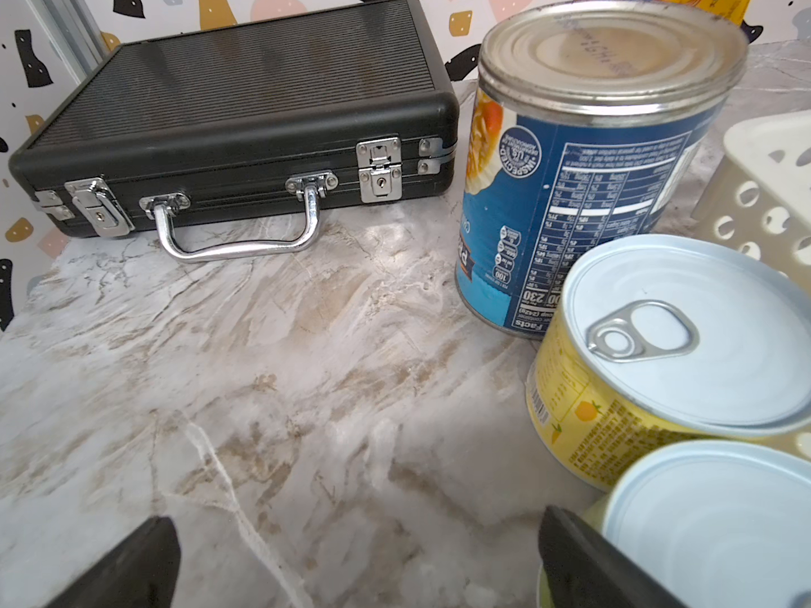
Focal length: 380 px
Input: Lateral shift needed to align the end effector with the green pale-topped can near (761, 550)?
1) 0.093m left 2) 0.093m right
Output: 2) 0.093m right
